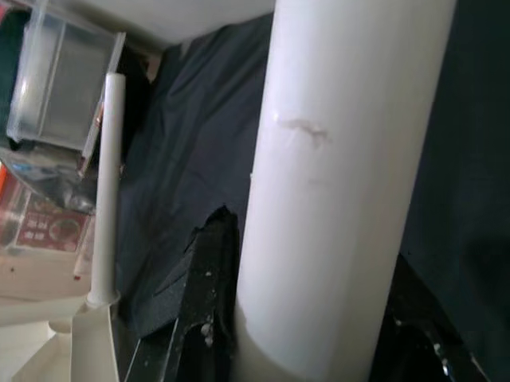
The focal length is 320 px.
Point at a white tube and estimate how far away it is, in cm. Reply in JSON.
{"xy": [355, 65], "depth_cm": 5.3}
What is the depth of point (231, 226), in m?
0.084
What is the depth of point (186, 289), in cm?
6.4
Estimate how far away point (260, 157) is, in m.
0.063
